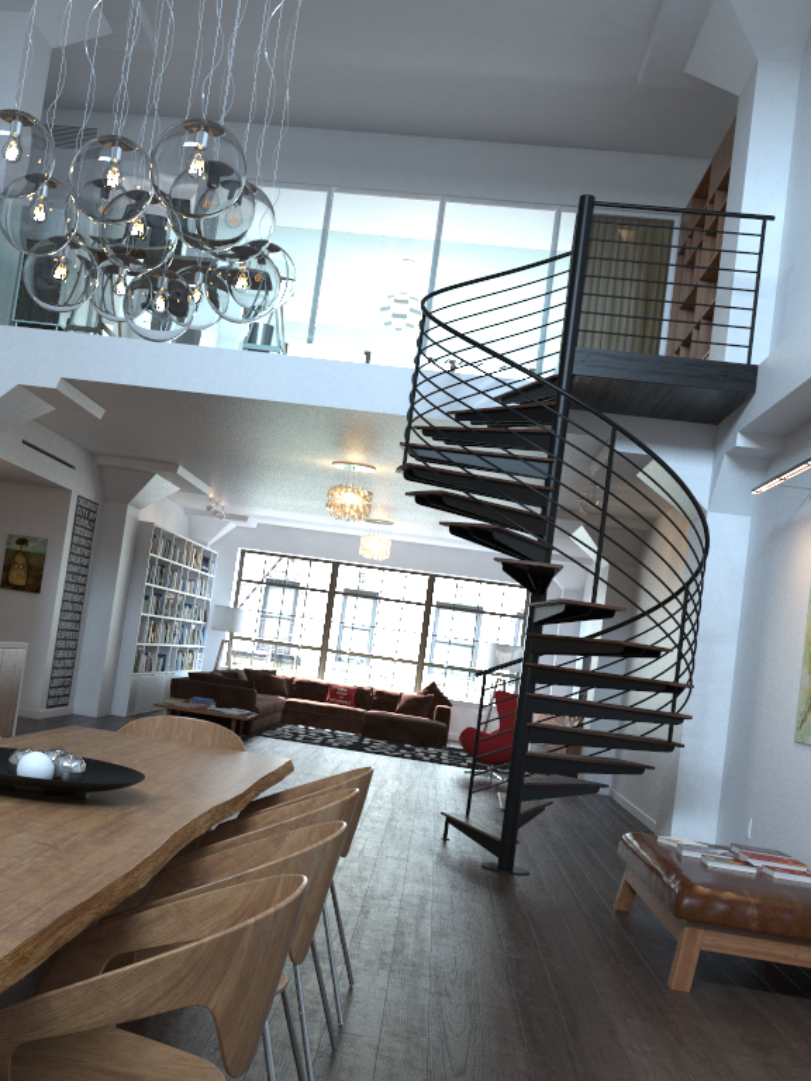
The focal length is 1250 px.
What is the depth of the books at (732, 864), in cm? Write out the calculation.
Edge pixels: (700, 859), (756, 868)
True span ≈ 27.3 cm
Span in the image = √((756 - 700)² + (868 - 859)²) = 57 px
Distance = focal length × true span / span in the image = 1250 × 27.3 / 57 = 598.7 cm
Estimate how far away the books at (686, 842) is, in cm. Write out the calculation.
Edge pixels: (657, 837), (707, 847)
True span ≈ 27.1 cm
Span in the image = √((707 - 657)² + (847 - 837)²) = 51 px
Distance = focal length × true span / span in the image = 1250 × 27.1 / 51 = 664.2 cm
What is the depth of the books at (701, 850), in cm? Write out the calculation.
Edge pixels: (675, 849), (732, 852)
True span ≈ 28.5 cm
Span in the image = √((732 - 675)² + (852 - 849)²) = 57 px
Distance = focal length × true span / span in the image = 1250 × 28.5 / 57 = 625.0 cm
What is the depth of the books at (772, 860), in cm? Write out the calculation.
Edge pixels: (737, 856), (807, 866)
True span ≈ 35.2 cm
Span in the image = √((807 - 737)² + (866 - 856)²) = 71 px
Distance = focal length × true span / span in the image = 1250 × 35.2 / 71 = 619.7 cm
